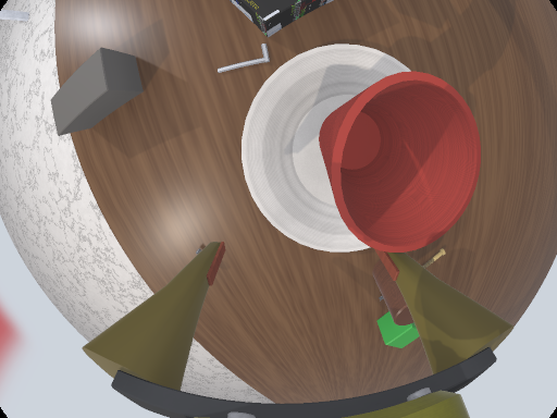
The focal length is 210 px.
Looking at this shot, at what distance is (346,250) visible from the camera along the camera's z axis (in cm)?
16.1

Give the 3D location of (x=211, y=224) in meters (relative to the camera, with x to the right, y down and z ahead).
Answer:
(-0.057, 0.013, 0.175)

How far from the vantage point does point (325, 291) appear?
20.7 cm

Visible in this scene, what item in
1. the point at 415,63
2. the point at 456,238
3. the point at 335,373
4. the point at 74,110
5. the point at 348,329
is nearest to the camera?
the point at 74,110

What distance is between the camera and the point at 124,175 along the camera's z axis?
0.16 meters

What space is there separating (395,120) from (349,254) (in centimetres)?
12.5

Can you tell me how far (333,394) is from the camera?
38.5 centimetres

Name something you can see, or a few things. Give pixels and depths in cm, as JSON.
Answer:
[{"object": "hex key", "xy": [248, 62], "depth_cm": 11.9}, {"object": "bolt", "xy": [434, 257], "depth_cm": 18.5}, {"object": "cup", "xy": [401, 160], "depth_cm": 11.2}, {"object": "plate", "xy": [294, 142], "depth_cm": 14.2}, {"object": "block", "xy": [96, 90], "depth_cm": 8.7}]

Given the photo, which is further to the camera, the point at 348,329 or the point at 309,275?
the point at 348,329

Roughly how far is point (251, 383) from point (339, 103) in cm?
49.5

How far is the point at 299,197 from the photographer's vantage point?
0.15m

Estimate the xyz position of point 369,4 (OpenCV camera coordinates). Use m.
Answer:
(0.068, -0.153, 0.096)

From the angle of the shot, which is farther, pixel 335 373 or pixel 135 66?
pixel 335 373

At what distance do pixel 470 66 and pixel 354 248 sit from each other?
206 millimetres

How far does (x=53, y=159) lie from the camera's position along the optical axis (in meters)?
0.94

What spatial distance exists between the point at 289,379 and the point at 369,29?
511 millimetres

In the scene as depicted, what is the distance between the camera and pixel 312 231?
0.16 metres

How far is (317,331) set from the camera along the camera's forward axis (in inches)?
9.46
